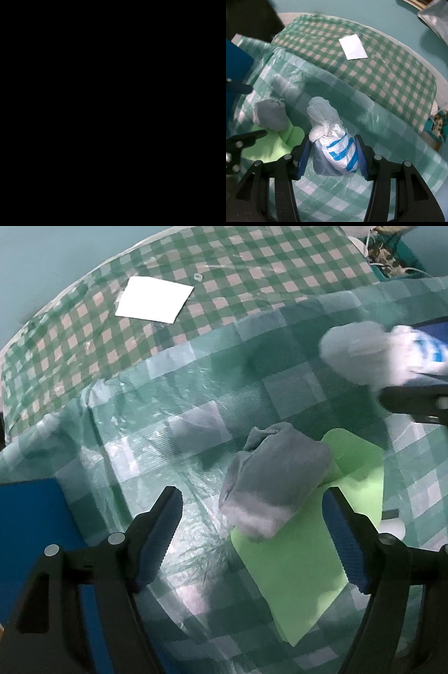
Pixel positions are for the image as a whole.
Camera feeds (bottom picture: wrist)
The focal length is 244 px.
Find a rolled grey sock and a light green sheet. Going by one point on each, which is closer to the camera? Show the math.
Rolled grey sock: at (277, 476), depth: about 12.0 cm
Light green sheet: at (304, 575), depth: about 14.7 cm
Compare the depths: 12.0 < 14.7
Closer: rolled grey sock
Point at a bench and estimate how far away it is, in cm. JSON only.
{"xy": [157, 412], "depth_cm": 15.8}
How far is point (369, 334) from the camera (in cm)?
11.3
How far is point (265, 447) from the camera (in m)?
0.125
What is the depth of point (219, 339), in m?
0.163
